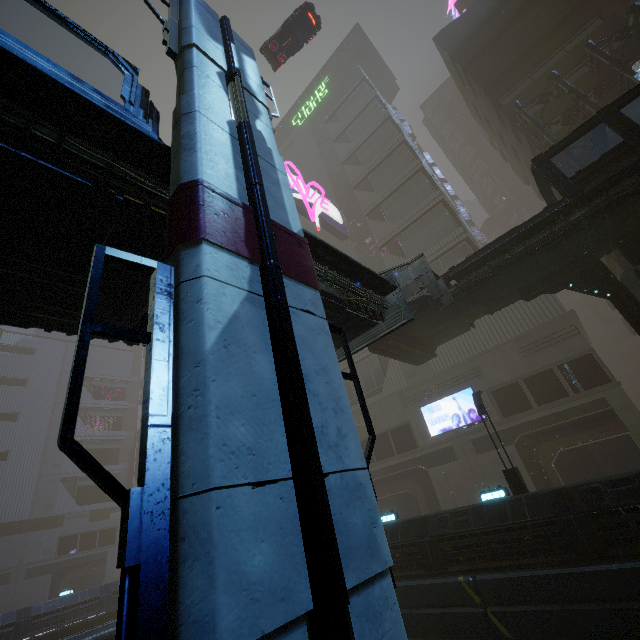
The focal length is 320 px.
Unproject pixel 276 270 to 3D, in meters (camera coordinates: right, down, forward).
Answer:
(-0.55, -0.63, 4.08)

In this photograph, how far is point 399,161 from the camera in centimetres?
4178

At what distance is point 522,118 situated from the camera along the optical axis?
1035 inches

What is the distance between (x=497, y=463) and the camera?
84.4 ft

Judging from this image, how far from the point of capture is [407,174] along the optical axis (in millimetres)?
39500

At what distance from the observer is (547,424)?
24219 millimetres

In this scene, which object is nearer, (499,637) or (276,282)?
(276,282)

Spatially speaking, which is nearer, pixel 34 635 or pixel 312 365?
pixel 312 365

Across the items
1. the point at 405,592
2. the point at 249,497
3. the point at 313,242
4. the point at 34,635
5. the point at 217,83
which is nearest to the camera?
the point at 249,497

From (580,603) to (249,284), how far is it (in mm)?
15067

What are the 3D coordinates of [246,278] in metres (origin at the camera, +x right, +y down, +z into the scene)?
(-0.87, -0.49, 3.79)

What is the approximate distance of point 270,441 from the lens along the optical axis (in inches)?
112

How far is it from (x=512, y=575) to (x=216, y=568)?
14.6 metres

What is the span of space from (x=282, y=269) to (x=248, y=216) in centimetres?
90

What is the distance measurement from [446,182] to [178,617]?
270 ft

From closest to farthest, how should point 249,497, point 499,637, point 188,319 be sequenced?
point 249,497, point 188,319, point 499,637

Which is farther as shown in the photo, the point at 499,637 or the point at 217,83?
the point at 499,637

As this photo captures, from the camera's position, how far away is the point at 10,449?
49656mm

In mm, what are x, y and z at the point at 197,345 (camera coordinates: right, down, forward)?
(-1119, 233, 2922)

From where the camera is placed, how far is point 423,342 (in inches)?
817

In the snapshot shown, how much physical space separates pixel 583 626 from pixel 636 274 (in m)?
13.0

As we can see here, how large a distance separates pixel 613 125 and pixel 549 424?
19909mm

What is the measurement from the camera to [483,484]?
26.0m
